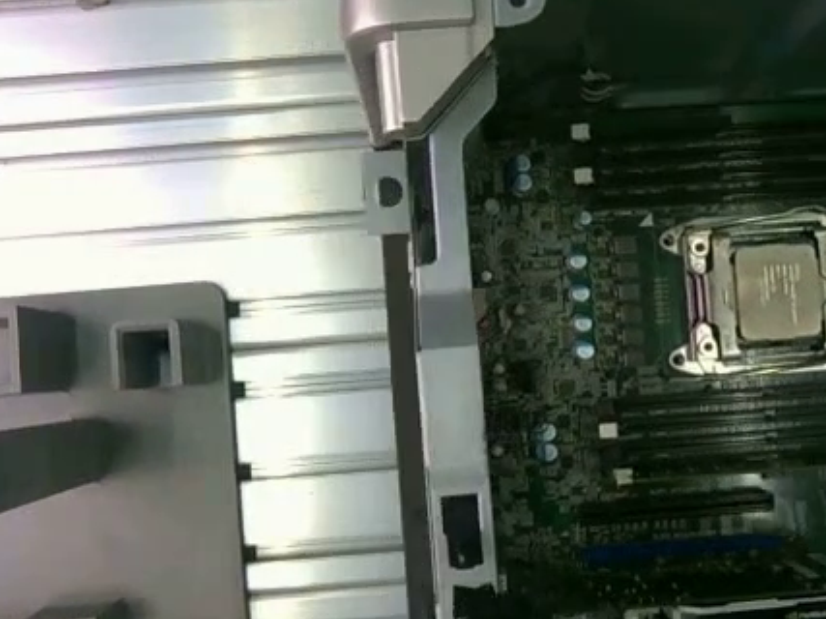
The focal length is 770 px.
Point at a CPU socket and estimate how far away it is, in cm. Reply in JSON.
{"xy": [772, 281], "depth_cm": 35.4}
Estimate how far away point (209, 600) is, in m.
0.363
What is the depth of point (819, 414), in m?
0.358
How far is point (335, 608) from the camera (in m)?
0.370
